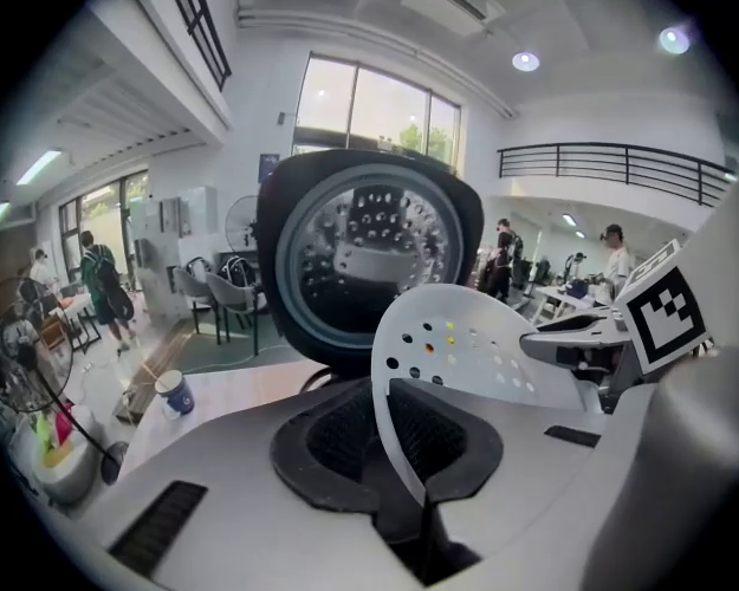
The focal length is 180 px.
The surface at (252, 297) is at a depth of 50.7 in.
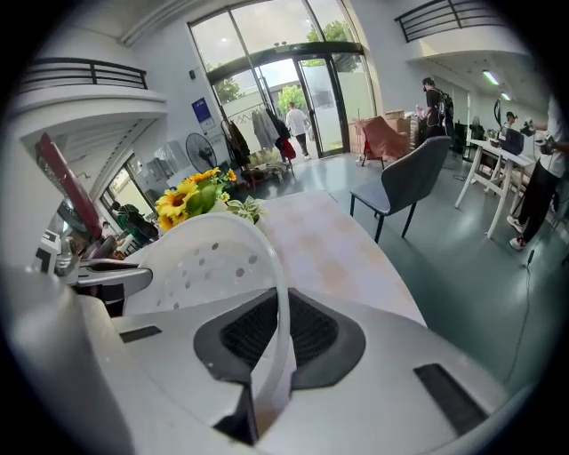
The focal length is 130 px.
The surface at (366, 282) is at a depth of 5.8 in.
